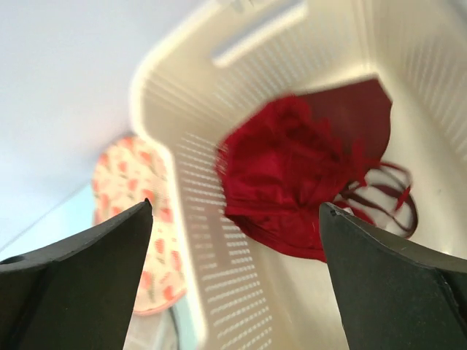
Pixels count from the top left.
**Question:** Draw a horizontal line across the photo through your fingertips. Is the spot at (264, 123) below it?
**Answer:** no

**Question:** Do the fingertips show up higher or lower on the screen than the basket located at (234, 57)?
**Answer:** lower

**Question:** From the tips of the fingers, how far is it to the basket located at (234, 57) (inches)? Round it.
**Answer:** 9 in

